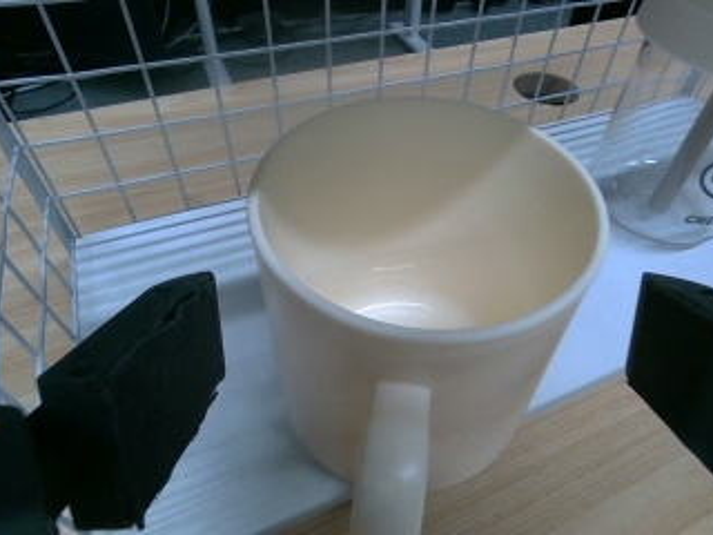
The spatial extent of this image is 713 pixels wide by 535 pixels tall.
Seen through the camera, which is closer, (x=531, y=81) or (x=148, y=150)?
(x=148, y=150)

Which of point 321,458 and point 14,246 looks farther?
point 14,246

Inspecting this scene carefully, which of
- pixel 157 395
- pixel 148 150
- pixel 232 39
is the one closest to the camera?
pixel 157 395

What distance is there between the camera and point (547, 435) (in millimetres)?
182

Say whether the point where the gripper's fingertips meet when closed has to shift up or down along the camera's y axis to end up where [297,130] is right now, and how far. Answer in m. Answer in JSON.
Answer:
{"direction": "up", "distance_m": 0.043}

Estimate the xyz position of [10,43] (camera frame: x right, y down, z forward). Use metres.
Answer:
(-1.028, -0.666, 1.473)

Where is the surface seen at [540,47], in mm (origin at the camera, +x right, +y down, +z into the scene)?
(153, -183, 394)

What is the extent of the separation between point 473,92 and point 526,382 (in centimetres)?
28.1

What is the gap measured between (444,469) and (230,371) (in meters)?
0.09

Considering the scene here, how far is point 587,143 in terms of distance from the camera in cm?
28.2

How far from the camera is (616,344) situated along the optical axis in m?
0.19

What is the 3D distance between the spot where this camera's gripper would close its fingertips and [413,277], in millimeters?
65

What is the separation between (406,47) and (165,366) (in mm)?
1701

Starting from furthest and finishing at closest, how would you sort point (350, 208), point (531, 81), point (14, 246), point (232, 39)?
1. point (232, 39)
2. point (531, 81)
3. point (14, 246)
4. point (350, 208)

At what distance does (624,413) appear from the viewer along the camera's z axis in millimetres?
188

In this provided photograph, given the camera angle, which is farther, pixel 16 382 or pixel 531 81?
pixel 531 81

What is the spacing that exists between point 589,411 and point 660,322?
0.12 m

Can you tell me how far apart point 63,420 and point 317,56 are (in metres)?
1.62

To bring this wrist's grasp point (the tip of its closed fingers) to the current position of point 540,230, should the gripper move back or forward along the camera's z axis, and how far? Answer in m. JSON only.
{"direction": "forward", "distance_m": 0.023}

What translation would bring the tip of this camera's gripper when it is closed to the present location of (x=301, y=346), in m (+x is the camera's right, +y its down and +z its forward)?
(-0.026, 0.009, -0.009)

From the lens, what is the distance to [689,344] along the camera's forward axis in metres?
0.08

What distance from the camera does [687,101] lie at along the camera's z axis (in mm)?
175

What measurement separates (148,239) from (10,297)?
0.07m

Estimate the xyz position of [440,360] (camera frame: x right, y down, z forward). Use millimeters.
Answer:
(15, 17, 88)

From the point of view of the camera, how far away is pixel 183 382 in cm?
8.2

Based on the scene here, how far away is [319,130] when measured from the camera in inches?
5.14

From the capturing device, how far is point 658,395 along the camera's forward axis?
8.6 centimetres
